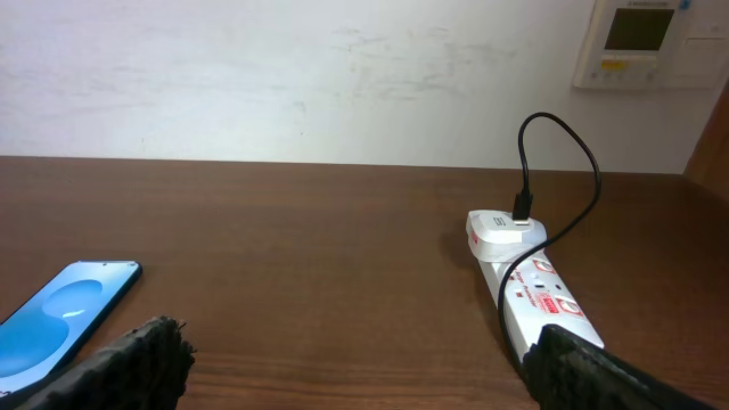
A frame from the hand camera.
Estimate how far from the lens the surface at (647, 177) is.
62.8 cm
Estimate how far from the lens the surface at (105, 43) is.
53.9 cm
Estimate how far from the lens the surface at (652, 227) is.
48.3 cm
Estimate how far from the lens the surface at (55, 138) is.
60.8 cm
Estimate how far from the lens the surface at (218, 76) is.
56.4 cm
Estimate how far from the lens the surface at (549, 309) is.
30.5 cm
